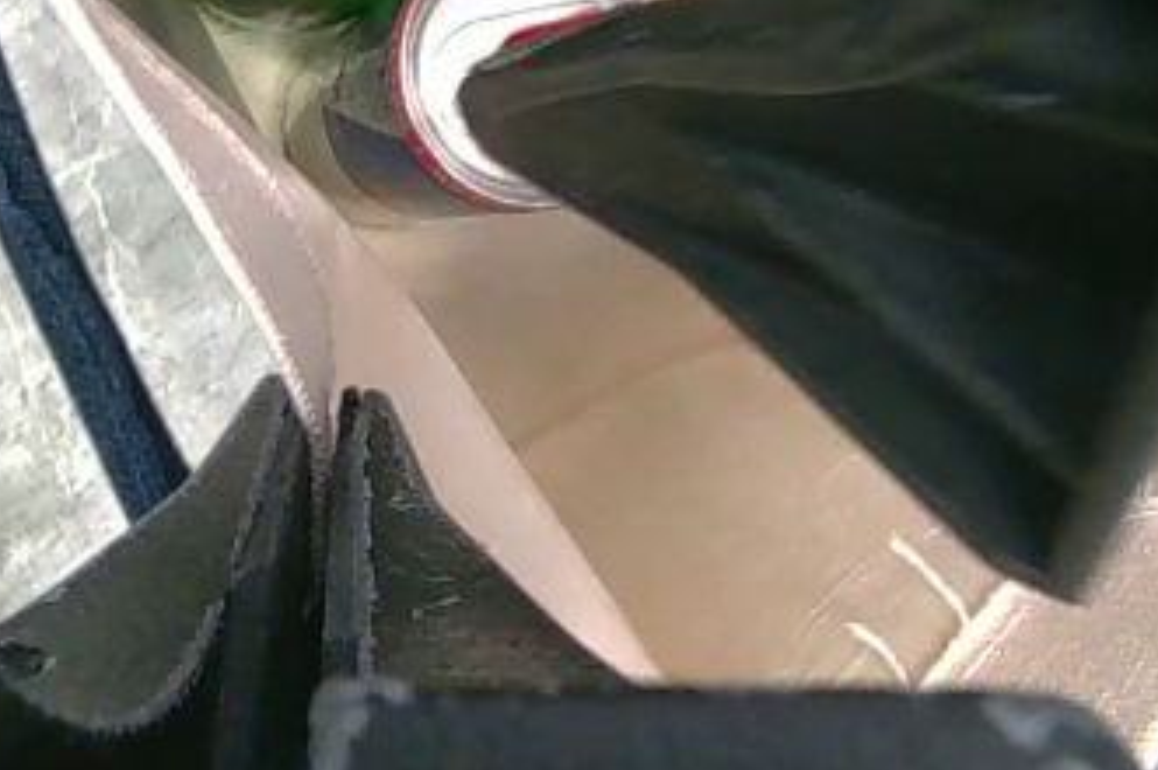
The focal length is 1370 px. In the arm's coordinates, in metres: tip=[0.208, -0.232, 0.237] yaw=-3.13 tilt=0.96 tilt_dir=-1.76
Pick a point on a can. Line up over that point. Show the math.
Can: pixel (379, 138)
Going straight down, the gripper lands at: (144, 356)
Offset right in the image: about 0.033 m
Offset up in the image: about 0.045 m
Image right, in the arm's axes = (cos(yaw), sin(yaw)) = (cos(-3.13), sin(-3.13)) = (-1.000, -0.012)
Image up, in the arm's axes = (-sin(yaw), cos(yaw)) = (0.012, -1.000)
Move = offset right * image right + offset up * image up = 0.033 * (-1.000, -0.012) + 0.045 * (0.012, -1.000) = (-0.032, -0.045) m
Goal = tip + move = (0.208, -0.232) + (-0.032, -0.045) = (0.176, -0.277) m
Distance to move = sqrt((-0.032)^2 + (-0.045)^2) = 0.055 m
Already lined up (within 0.02 m)? 0.055 >= 0.02, so no
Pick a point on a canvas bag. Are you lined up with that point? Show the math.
Canvas bag: pixel (627, 456)
Going straight down, the gripper lands at: (144, 356)
Offset right in the image: about 0.126 m
Offset up in the image: about -0.025 m
Image right, in the arm's axes = (cos(yaw), sin(yaw)) = (cos(-3.13), sin(-3.13)) = (-1.000, -0.012)
Image up, in the arm's axes = (-sin(yaw), cos(yaw)) = (0.012, -1.000)
Move = offset right * image right + offset up * image up = 0.126 * (-1.000, -0.012) + (-0.025) * (0.012, -1.000) = (-0.126, 0.023) m
Goal = tip + move = (0.208, -0.232) + (-0.126, 0.023) = (0.082, -0.209) m
Distance to move = sqrt((-0.126)^2 + 0.023^2) = 0.128 m
Lined up (within 0.02 m)? 0.128 >= 0.02, so no
